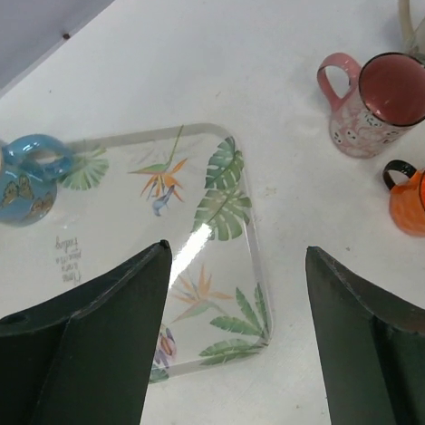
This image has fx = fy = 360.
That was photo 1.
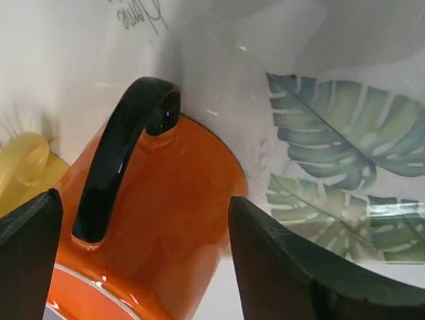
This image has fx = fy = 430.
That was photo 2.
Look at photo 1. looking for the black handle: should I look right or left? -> Right
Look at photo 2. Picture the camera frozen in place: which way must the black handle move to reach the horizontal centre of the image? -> Right
